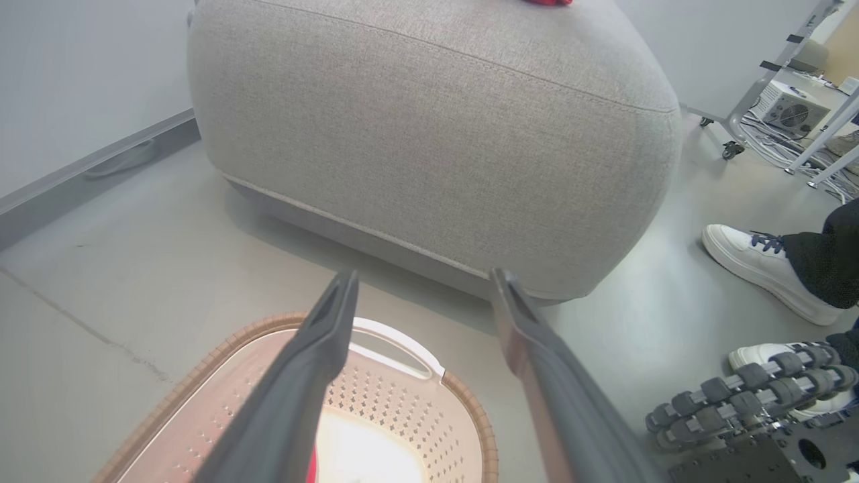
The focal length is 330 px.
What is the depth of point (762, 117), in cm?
136.8
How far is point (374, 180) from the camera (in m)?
0.352
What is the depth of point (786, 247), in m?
0.590
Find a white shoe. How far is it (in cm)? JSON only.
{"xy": [749, 253], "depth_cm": 61.9}
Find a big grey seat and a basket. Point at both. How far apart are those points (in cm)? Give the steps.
Big grey seat: at (448, 129), depth ≈ 29.4 cm
Basket: at (404, 431), depth ≈ 31.1 cm
Gap across the image ≈ 28.5 cm
Depth gap = 31.1 - 29.4 = 1.7 cm
Total distance = √(gap across the image² + depth gap²) = √(28.5² + 1.7²) = 28.6 cm
